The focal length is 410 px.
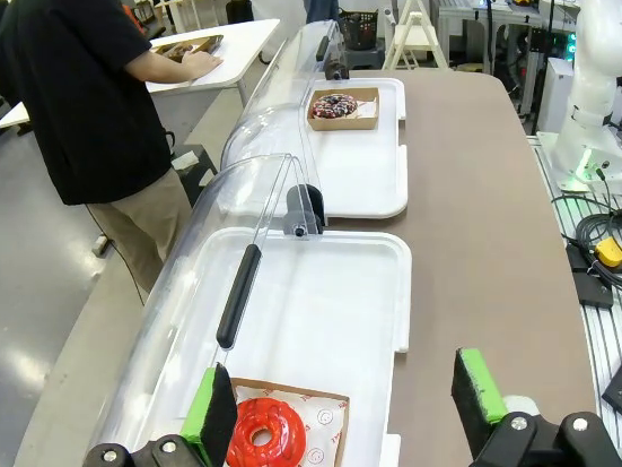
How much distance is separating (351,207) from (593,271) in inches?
19.23

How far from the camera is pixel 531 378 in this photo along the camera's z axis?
41.9cm

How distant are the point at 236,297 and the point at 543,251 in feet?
1.537

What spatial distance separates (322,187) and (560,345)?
44.5 centimetres

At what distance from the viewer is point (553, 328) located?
1.500ft

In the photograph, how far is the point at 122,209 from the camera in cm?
92.3

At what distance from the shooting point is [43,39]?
23.74 inches

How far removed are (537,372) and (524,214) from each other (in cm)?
27.3

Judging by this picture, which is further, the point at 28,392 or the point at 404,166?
the point at 28,392

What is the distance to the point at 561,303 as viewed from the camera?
0.480m

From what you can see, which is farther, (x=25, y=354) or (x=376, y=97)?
(x=25, y=354)

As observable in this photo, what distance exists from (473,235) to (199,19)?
138.51 inches

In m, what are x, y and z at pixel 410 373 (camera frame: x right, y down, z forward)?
(0.117, 0.163, 0.450)

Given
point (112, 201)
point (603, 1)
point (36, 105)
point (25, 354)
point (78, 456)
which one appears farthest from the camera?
point (25, 354)

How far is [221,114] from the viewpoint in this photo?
8.796 ft

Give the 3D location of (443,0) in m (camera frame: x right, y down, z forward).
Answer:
(0.682, -1.201, 1.796)

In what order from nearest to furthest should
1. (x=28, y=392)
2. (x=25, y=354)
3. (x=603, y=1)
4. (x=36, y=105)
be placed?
(x=603, y=1) → (x=36, y=105) → (x=28, y=392) → (x=25, y=354)

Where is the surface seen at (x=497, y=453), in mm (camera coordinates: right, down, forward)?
(43, 50, 77)

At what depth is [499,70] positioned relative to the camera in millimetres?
2201

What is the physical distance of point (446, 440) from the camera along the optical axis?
1.274 feet

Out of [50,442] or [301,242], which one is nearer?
[301,242]

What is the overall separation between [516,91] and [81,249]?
2636 mm

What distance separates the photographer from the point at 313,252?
580 millimetres
